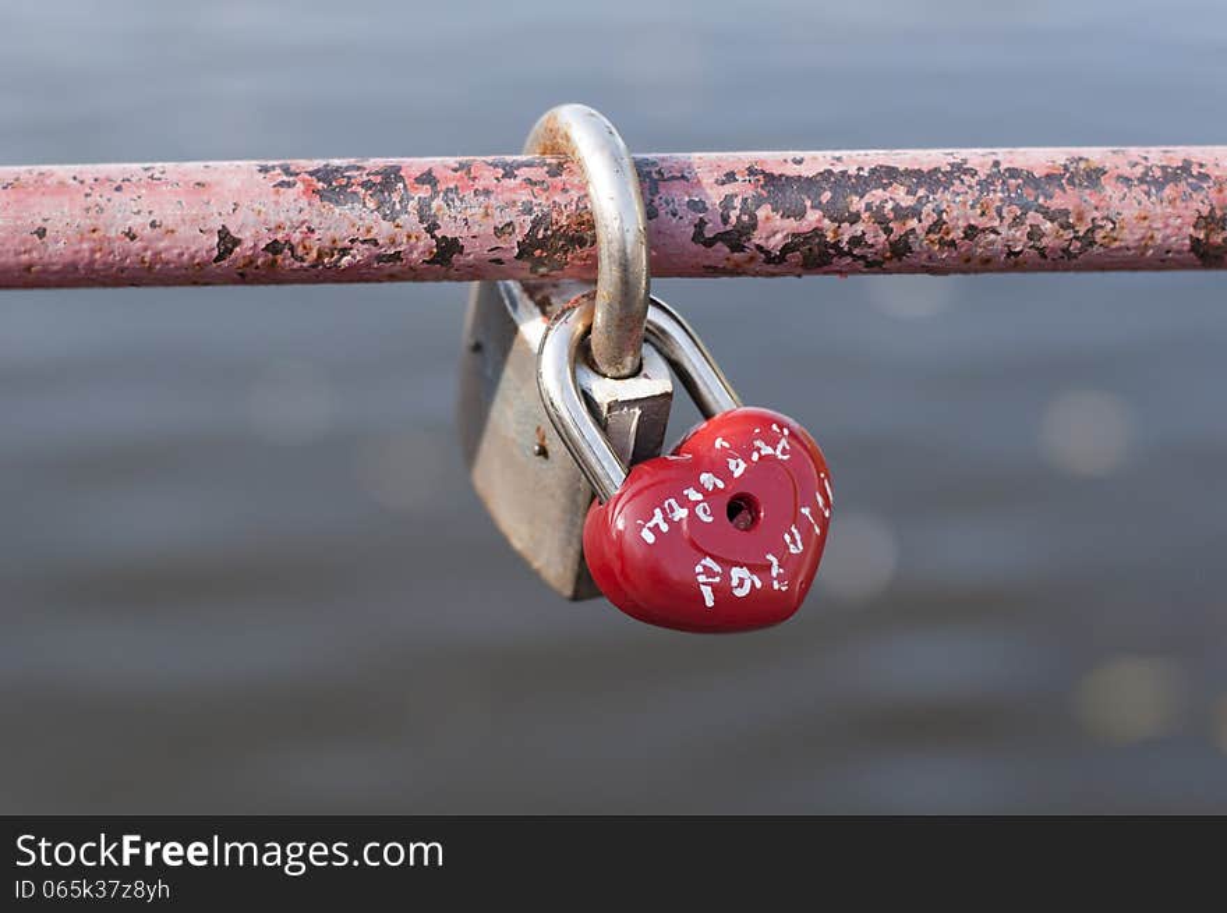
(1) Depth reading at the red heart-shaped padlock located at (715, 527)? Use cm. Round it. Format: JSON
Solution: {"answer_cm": 39}
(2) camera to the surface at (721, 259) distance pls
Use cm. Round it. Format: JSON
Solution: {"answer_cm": 37}
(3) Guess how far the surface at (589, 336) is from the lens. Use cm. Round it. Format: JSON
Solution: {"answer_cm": 39}
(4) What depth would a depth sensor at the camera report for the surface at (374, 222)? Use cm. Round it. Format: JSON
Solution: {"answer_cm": 36}
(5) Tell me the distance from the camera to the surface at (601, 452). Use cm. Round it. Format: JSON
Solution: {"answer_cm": 39}
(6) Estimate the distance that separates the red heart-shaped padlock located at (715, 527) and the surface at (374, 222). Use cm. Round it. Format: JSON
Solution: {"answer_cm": 8}
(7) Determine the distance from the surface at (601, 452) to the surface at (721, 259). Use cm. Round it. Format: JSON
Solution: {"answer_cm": 4}
